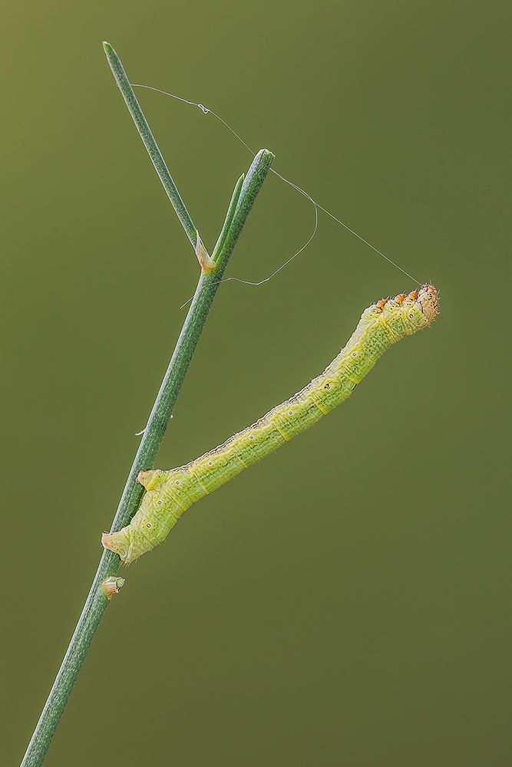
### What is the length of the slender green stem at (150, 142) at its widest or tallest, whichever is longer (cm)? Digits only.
1.4

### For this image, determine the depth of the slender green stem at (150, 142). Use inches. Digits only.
2.4

